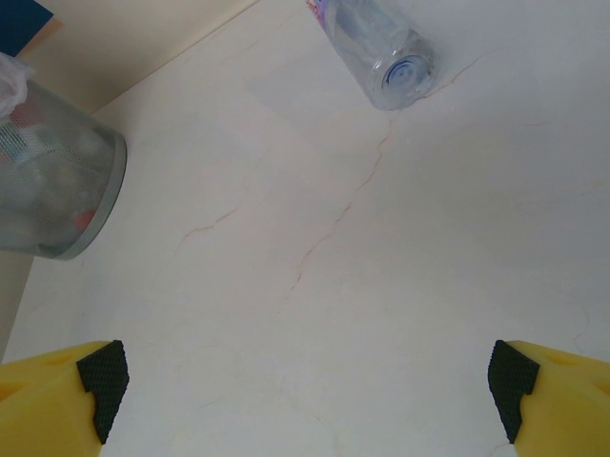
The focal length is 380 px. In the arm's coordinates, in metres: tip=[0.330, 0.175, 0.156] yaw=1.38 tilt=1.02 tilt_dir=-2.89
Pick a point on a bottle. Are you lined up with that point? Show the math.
Bottle: at (391, 61)
Where the gripper would land if lowered vertically: (457, 378)
Error right in the picture ≈ -0.001 m
Error up in the picture ≈ 0.191 m
Picture right, in the arm's axes = (cos(yaw), sin(yaw)) = (cos(1.38), sin(1.38)) = (0.190, 0.982)
Picture up, in the arm's axes = (-sin(yaw), cos(yaw)) = (-0.982, 0.190)
Move = error right × picture right + error up × picture up = -0.001 × (0.190, 0.982) + 0.191 × (-0.982, 0.190) = (-0.188, 0.035) m
New position = tip + move = (0.330, 0.175) + (-0.188, 0.035) = (0.142, 0.210) m
Distance to move = √((-0.188)² + 0.035²) = 0.191 m
Lined up (within 0.02 m)? 0.191 ≥ 0.02, so no
